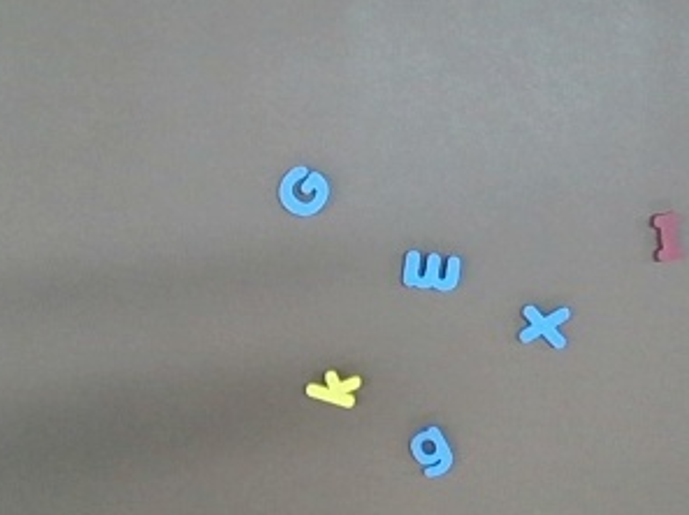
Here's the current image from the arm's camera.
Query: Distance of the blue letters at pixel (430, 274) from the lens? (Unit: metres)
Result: roughly 0.596 m
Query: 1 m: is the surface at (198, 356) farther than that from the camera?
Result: no
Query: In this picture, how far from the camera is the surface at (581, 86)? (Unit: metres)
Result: roughly 0.577 m
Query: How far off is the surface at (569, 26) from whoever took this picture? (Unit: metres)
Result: roughly 0.572 m
